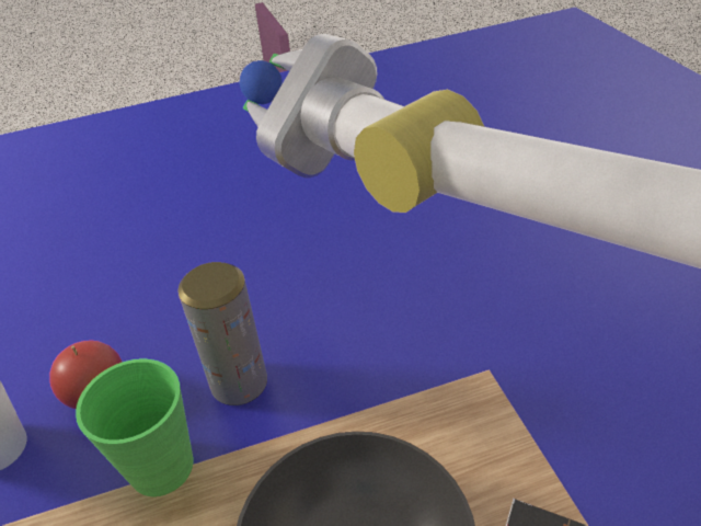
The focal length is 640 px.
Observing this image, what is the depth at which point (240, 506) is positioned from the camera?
1.664 ft

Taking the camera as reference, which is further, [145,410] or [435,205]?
[435,205]

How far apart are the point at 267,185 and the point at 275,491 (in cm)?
45.0

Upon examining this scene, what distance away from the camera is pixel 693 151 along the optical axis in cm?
83.5

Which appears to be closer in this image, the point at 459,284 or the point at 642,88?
the point at 459,284

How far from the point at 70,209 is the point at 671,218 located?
28.75 inches

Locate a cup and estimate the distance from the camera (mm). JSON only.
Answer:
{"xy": [133, 412], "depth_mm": 524}

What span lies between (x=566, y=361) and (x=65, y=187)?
66.8 cm

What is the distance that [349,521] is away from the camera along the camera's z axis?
48.9cm

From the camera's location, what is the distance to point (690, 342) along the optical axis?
60.3 centimetres

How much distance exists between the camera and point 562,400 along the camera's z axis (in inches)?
22.21

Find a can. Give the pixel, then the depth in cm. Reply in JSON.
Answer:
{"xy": [223, 331], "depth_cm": 51.1}

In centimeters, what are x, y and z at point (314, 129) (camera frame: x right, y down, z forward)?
(-2.7, -9.9, 47.8)

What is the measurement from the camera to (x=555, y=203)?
0.338 metres

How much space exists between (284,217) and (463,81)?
42.0 centimetres

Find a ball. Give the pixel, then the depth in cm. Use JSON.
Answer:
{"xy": [260, 81], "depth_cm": 58.2}

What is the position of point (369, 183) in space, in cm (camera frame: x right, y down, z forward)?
(1.3, -5.3, 42.5)

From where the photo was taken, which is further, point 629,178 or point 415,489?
point 415,489

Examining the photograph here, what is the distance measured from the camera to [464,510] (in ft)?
1.466

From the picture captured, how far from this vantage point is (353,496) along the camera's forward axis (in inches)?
19.64
